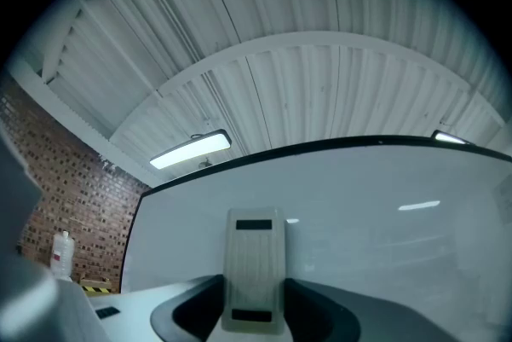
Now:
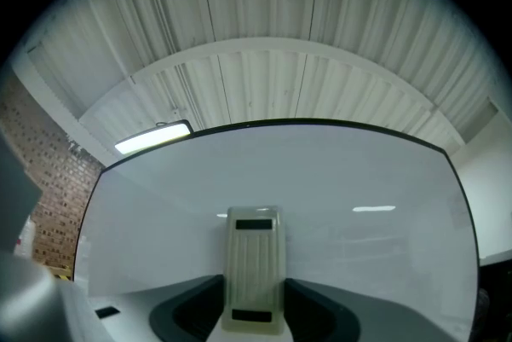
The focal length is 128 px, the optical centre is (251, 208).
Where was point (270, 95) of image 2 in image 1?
[306, 94]
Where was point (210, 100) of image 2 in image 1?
[243, 106]
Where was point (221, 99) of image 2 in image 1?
[254, 104]
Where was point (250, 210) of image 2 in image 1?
moved
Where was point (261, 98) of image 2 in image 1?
[297, 98]
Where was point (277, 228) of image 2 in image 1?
moved
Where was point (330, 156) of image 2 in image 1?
out of view
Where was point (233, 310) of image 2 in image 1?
on the gripper
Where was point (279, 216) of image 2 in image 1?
moved
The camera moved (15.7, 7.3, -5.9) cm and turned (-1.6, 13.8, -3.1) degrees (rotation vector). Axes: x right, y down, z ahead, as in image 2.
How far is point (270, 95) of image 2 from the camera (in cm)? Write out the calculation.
In image 1: (306, 94)
Lens distortion: too large to triangulate
Estimated depth ~ 104.6 cm
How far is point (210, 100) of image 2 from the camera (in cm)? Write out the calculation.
In image 1: (243, 106)
Lens distortion: too large to triangulate
Estimated depth ~ 110.7 cm
